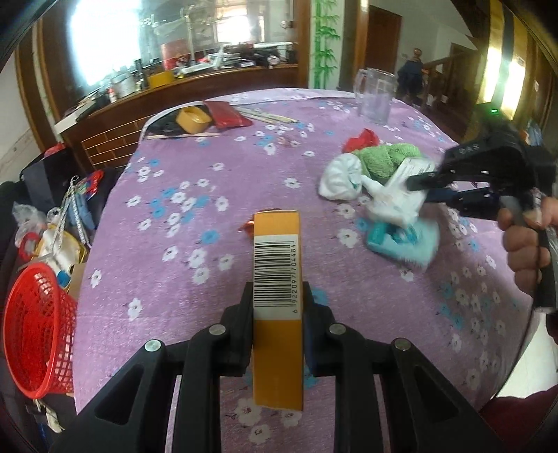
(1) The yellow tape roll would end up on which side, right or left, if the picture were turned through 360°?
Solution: left
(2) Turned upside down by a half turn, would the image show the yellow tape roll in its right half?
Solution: yes
